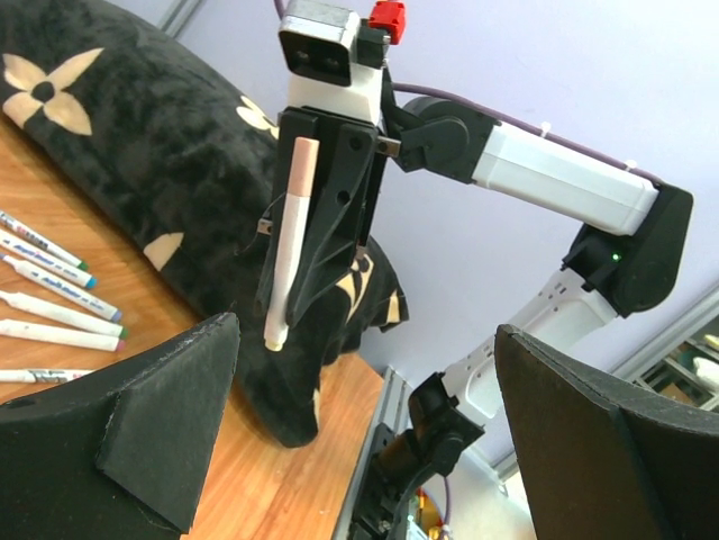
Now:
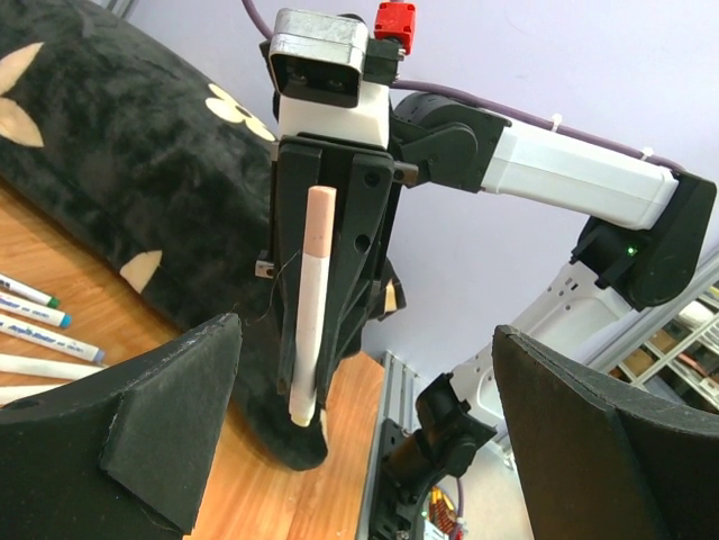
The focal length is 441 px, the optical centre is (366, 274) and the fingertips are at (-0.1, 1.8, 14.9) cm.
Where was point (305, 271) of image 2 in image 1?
[286, 208]
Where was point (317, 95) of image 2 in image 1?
[318, 74]
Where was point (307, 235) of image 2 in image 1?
[291, 178]
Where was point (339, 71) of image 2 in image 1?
[333, 49]
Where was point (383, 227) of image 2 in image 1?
[367, 192]
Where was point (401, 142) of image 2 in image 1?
[401, 129]
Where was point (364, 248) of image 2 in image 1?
[344, 202]
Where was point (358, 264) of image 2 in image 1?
[338, 214]
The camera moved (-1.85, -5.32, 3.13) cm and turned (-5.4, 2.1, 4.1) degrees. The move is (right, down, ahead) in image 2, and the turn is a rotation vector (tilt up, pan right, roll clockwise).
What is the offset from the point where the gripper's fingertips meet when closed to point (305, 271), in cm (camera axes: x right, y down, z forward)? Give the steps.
Match in image 1: (286, 208)
Lens distortion: small
Corrected for the turn = (286, 208) rotated by (5.4, -2.1, -4.1) degrees = (261, 171)
Parallax in y = 171 - 271 = -100 px
Pixels from centre = 171 - 274 = -103 px
Depth = (focal length × move down - pixels from centre × move ahead) / parallax = (441 × (-5.32) - (-103) × 3.13) / (-100) = (-2346.12 - (-322.39)) / (-100) = -2023.73 / (-100) = 20.2 cm
Right of the camera = (x - centre x) × depth / focal length = (305 - 366) × 20.2 / 441 = -2.8 cm
Down from the camera = (y - centre y) × depth / focal length = (271 - 274) × 20.2 / 441 = -0.1 cm
Offset = (right, down, depth) - fingertips = (-2.8, -0.1, 20.2) - (-0.1, 1.8, 14.9) = (-2.7, -1.9, 5.3) cm
Between the fingers? no
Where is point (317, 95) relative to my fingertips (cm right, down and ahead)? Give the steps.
Match in image 1: (318, 74)
Lens distortion: small
Corrected for the turn = (318, 74) rotated by (5.4, -2.1, -4.1) degrees = (282, 25)
Parallax in y = 25 - 95 = -70 px
Pixels from centre = 25 - 274 = -249 px
Depth = (focal length × move down - pixels from centre × move ahead) / parallax = (441 × (-5.32) - (-249) × 3.13) / (-70) = (-2346.12 - (-779.37)) / (-70) = -1566.75 / (-70) = 22.4 cm
Right of the camera = (x - centre x) × depth / focal length = (317 - 366) × 22.4 / 441 = -2.5 cm
Down from the camera = (y - centre y) × depth / focal length = (95 - 274) × 22.4 / 441 = -9.1 cm
Offset = (right, down, depth) - fingertips = (-2.5, -9.1, 22.4) - (-0.1, 1.8, 14.9) = (-2.4, -10.9, 7.5) cm
Between the fingers? no
